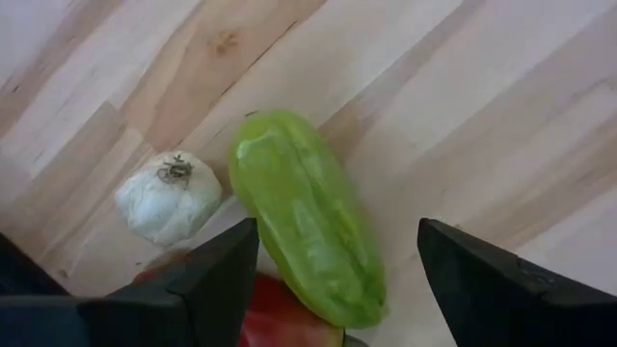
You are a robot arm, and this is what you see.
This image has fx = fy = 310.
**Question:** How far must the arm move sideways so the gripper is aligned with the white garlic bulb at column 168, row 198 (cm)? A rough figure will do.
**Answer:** 7 centimetres left

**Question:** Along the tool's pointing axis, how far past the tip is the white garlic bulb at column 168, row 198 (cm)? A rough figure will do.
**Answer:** 3 centimetres

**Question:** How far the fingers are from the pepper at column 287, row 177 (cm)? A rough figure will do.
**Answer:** 3 centimetres

